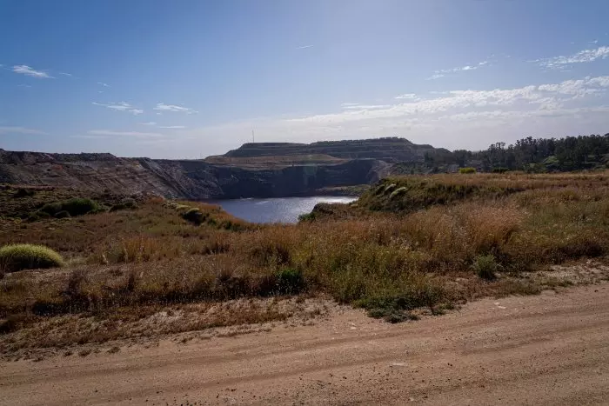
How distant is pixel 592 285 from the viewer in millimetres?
6637

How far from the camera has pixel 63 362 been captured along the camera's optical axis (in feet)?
14.9

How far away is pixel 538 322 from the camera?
526 centimetres

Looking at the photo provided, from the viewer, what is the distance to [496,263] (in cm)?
767

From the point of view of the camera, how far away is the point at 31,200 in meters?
37.5

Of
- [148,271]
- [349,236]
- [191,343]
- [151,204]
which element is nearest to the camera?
[191,343]

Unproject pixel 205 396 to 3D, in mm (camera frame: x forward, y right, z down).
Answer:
(3783, -893, 1754)

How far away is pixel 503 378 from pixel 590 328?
189 centimetres

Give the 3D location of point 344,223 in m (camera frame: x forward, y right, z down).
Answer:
(10.47, 1.01, 0.52)

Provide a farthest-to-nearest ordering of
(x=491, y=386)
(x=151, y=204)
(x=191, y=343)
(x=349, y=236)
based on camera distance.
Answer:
(x=151, y=204) → (x=349, y=236) → (x=191, y=343) → (x=491, y=386)

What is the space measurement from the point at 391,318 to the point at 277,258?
313cm

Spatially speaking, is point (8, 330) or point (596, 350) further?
point (8, 330)

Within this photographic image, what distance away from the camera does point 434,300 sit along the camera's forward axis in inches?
237

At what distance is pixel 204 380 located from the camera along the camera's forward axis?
160 inches

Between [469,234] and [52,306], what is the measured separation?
775 centimetres

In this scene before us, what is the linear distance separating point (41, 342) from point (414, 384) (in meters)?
4.34

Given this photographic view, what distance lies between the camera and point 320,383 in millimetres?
3945

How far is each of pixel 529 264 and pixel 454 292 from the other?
2433mm

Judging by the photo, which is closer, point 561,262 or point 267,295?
point 267,295

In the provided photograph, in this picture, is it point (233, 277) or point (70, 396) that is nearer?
point (70, 396)

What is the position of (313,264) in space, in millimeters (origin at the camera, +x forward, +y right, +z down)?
(7680, 168, 1134)

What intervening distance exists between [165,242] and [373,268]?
7.32 meters

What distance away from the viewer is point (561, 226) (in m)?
9.86
